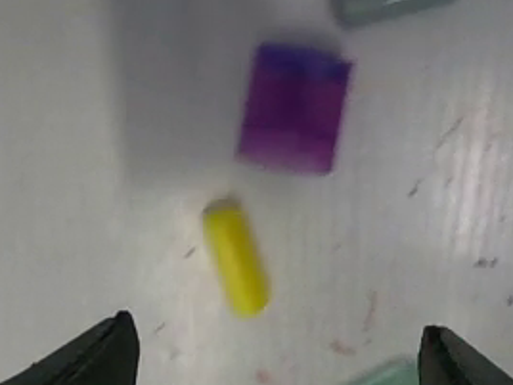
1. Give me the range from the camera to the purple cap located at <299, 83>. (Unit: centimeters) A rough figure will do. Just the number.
19
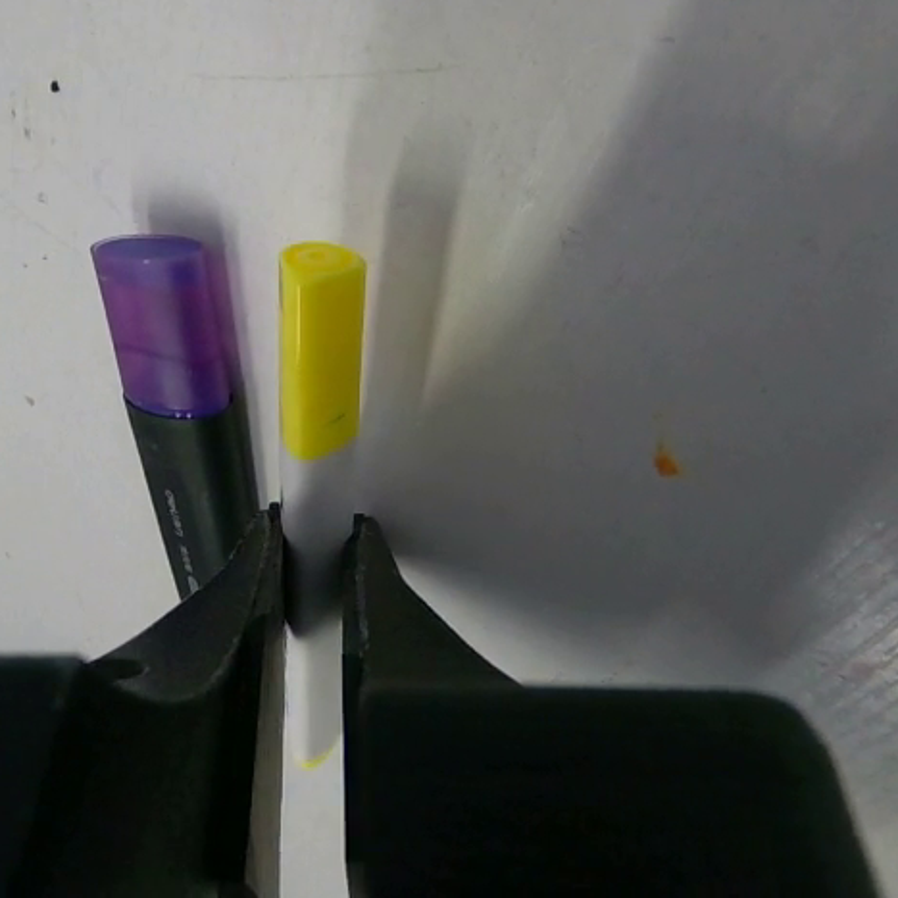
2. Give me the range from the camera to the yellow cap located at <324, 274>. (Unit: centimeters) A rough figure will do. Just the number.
10
